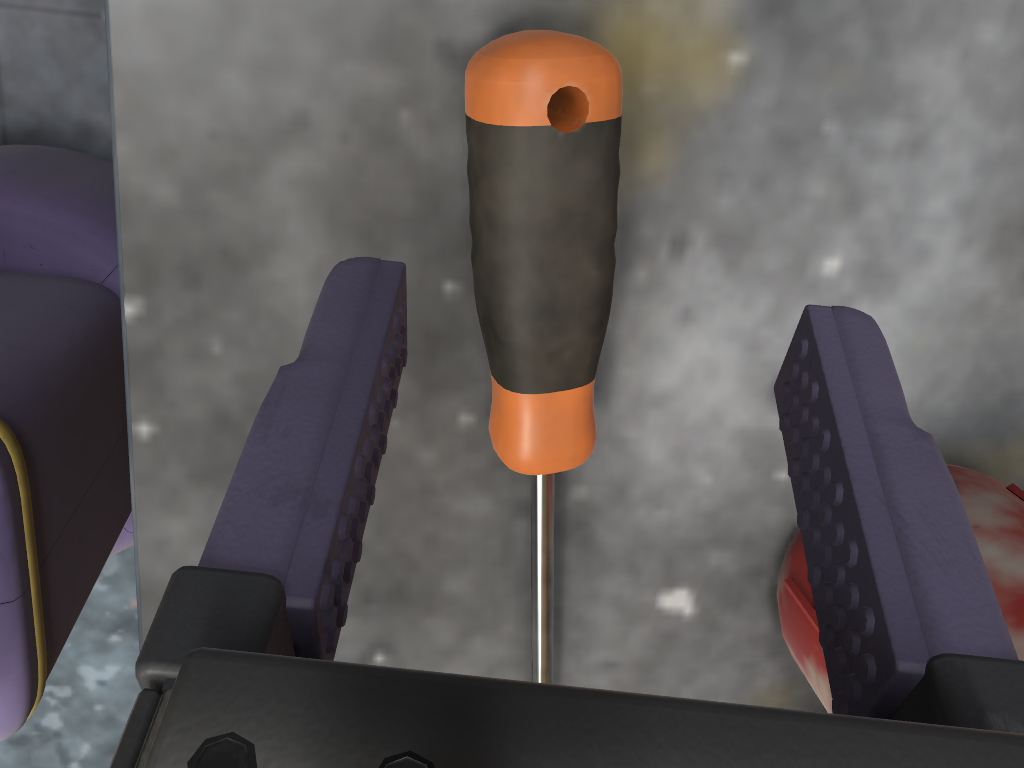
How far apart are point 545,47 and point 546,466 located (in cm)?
9.6

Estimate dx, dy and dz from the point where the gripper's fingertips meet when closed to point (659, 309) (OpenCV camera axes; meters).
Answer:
(0.026, -0.011, 0.101)

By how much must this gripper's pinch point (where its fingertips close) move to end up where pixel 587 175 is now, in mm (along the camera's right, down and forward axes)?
(3, -35, 56)

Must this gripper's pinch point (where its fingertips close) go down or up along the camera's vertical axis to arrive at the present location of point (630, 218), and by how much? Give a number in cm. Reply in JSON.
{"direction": "up", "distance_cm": 3.2}

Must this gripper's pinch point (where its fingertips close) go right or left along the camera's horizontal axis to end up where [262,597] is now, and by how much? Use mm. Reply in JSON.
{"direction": "left", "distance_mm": 35}

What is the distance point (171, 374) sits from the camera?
221 millimetres

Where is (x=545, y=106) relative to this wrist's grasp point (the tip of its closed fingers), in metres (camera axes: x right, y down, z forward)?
(-0.006, -0.046, 0.047)

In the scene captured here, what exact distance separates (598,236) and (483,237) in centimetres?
2.5

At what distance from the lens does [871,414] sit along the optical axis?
0.353 ft

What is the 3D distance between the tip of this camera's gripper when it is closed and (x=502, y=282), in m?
0.068

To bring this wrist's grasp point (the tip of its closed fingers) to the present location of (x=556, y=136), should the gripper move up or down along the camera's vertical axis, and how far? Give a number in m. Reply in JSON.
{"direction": "up", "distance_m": 0.041}

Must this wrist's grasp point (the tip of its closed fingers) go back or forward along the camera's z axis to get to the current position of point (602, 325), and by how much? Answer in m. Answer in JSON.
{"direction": "forward", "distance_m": 0.075}

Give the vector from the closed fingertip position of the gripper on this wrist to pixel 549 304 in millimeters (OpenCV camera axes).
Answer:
(-4, -9, 66)

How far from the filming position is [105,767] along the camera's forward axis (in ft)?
4.164

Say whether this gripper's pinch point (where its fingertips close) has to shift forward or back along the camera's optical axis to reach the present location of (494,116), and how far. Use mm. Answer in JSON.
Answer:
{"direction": "forward", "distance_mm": 50}

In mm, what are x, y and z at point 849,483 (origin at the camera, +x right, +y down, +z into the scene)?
(38, 11, 101)

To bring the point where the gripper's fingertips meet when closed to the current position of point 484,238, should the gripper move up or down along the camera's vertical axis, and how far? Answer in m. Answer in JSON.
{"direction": "up", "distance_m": 0.023}

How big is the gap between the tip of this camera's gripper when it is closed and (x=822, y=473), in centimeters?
3.8

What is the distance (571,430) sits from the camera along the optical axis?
21.5 cm
